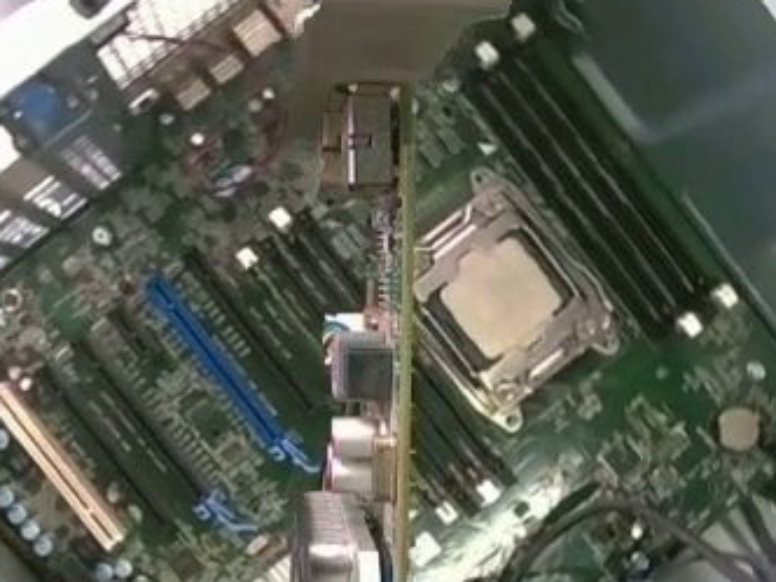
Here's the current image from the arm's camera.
The processor socket near x=515, y=307 is approximately 7.6 cm in width.
The range from the camera to the processor socket near x=515, y=307 is 40.5 cm.
